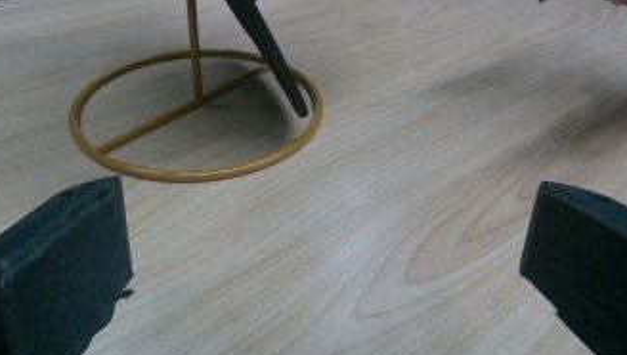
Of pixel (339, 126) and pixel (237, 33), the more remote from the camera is pixel (237, 33).
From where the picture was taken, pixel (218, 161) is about 22.7 cm away.
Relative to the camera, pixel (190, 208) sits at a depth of 19.7 cm.
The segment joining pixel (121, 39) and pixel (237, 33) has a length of 10.1 cm.
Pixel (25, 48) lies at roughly 32.2 cm from the camera.
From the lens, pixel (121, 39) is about 34.7 cm away.
